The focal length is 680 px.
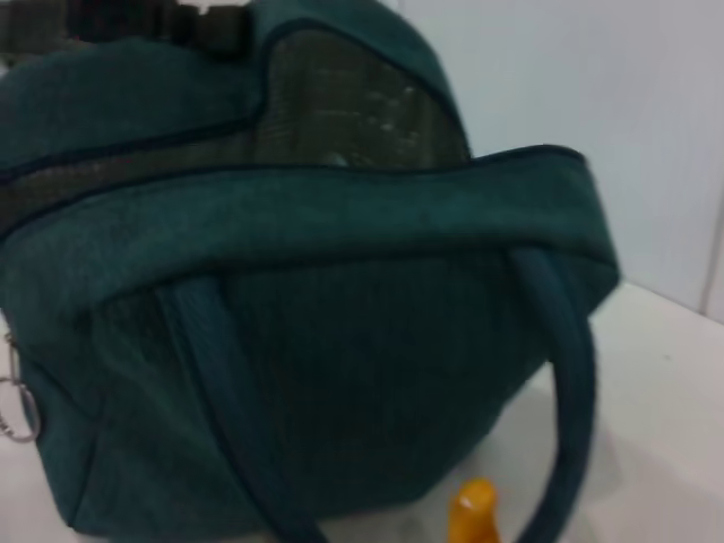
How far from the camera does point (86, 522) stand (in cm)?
29.2

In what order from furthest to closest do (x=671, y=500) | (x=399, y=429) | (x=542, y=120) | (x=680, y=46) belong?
(x=542, y=120), (x=680, y=46), (x=671, y=500), (x=399, y=429)

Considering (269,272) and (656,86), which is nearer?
(269,272)

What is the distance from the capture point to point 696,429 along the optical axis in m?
0.373

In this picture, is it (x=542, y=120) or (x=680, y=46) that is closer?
(x=680, y=46)

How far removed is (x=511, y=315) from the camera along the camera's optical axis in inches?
8.56

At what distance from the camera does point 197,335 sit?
18.4 cm

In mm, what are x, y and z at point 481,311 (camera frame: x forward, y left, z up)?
(214, -35, -12)

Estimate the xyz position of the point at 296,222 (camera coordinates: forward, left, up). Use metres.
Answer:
(0.195, 0.021, 0.015)

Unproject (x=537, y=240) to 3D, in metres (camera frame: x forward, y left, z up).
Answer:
(0.209, -0.051, 0.010)

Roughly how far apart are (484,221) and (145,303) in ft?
0.330

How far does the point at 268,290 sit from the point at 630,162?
1.201 feet

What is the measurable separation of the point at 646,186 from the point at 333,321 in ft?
1.140

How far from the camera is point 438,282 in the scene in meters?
0.206

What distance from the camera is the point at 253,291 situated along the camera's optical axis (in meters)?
0.193

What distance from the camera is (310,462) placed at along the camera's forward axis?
0.797 feet

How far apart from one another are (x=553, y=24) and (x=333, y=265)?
38.6cm

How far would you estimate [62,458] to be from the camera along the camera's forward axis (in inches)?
10.74

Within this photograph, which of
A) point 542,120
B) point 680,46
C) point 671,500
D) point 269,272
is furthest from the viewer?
point 542,120

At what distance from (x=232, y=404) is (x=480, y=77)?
464 mm

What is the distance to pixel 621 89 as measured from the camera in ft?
1.546

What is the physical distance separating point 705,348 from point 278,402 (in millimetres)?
327

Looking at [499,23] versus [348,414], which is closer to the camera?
[348,414]
